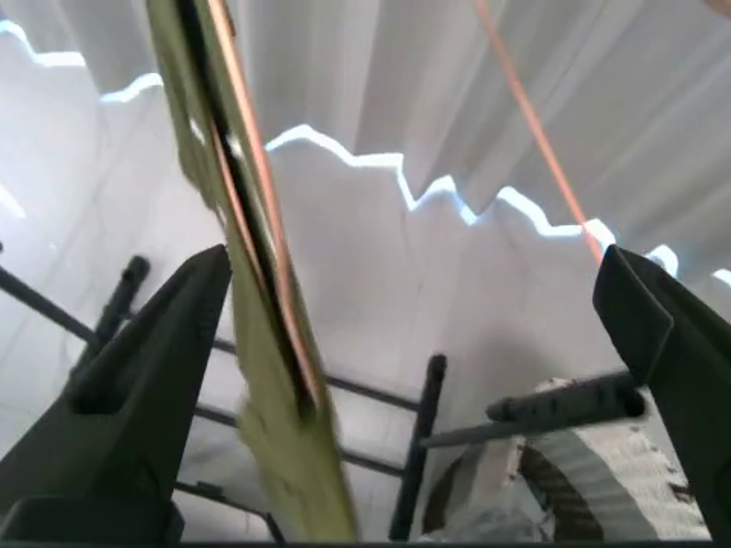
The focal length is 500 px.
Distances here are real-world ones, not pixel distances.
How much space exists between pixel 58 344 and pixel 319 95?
790 millimetres

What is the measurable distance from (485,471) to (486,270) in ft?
2.110

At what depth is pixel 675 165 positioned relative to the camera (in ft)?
3.338

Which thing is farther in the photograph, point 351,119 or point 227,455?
point 351,119

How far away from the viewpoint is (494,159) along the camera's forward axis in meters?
1.121

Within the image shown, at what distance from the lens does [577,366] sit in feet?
3.963

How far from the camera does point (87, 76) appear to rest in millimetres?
1272

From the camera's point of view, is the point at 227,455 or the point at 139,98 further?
the point at 139,98

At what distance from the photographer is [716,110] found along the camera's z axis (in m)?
0.874

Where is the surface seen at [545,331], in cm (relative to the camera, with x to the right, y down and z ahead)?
(45.2, 14.3, 122.5)

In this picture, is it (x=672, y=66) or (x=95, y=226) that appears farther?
(x=95, y=226)

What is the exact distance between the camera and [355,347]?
1.141m

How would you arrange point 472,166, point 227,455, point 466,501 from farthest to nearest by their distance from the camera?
point 472,166 → point 227,455 → point 466,501

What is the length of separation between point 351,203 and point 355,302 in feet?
0.865

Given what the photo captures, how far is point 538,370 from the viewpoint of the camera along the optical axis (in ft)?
3.892

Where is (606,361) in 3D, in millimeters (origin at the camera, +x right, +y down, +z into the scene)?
(609, 221, 1226)

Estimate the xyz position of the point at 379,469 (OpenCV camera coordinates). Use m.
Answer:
(0.031, 0.418, 1.052)

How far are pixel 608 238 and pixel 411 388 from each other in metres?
0.690

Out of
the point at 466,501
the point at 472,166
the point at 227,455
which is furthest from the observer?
the point at 472,166

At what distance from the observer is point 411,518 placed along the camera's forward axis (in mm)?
1009

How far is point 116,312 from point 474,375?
0.811 meters

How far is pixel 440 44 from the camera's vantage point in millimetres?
910

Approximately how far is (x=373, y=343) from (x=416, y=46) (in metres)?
0.637
